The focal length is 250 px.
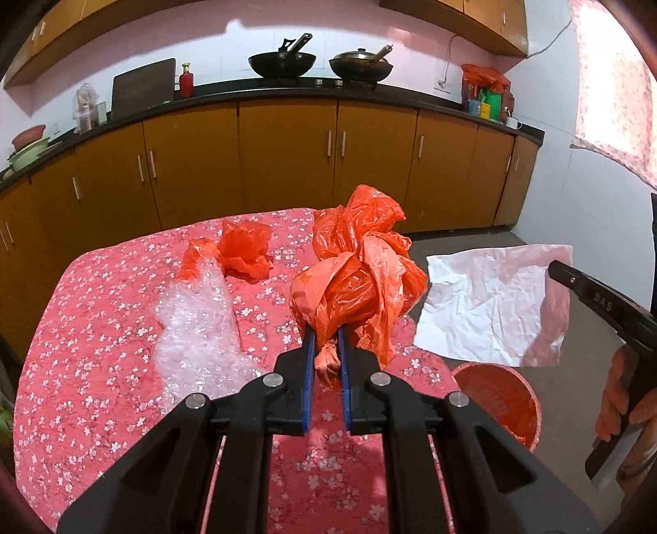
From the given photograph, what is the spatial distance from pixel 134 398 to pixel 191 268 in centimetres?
15.8

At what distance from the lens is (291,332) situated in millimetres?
250

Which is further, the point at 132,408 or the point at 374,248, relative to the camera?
the point at 132,408

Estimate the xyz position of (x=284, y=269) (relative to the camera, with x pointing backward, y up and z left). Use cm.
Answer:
(-33.3, -0.4, 5.8)

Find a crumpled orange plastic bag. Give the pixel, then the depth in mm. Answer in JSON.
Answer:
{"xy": [357, 284], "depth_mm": 114}

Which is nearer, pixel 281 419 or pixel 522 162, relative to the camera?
pixel 281 419

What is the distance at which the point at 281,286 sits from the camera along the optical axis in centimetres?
30.6

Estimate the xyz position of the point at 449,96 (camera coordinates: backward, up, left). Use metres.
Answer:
(-1.407, 1.264, -0.900)

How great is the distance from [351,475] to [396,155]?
1144 mm

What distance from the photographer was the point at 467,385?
0.494 metres

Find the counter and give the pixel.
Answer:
(95, 329)

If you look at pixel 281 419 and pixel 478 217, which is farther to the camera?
pixel 478 217

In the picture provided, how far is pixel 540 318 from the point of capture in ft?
0.599

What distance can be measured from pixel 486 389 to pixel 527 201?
1667 millimetres

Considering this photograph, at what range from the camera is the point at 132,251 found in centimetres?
34.4

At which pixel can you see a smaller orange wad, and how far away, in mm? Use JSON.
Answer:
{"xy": [244, 253], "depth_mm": 298}

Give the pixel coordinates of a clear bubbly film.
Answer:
(197, 329)

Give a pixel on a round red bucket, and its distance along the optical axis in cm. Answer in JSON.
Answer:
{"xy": [499, 401], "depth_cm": 45.2}

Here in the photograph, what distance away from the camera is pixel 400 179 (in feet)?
3.647

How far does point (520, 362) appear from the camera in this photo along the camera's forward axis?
0.618 feet

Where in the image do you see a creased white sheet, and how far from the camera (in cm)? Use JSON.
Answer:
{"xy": [489, 304], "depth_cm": 22.0}

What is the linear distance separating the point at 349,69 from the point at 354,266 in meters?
1.254

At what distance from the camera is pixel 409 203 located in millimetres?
1210
